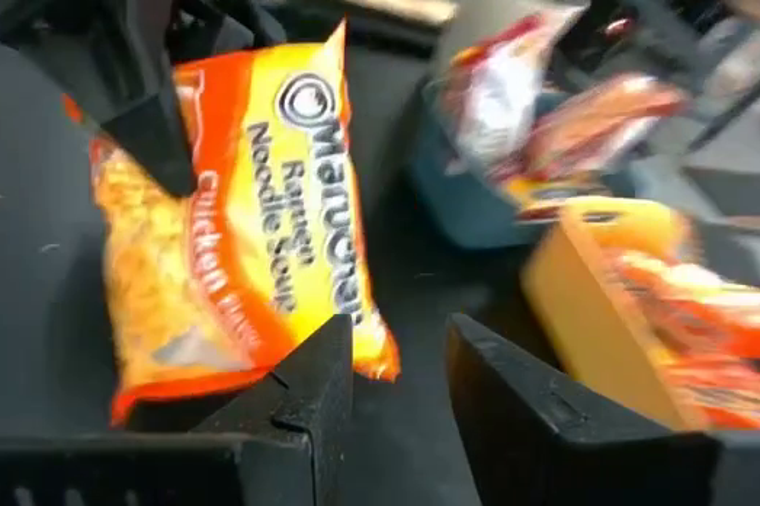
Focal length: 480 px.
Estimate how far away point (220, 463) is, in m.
0.034
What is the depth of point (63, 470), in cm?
3.4
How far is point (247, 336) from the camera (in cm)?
18.6
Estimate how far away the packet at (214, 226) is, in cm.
19.0
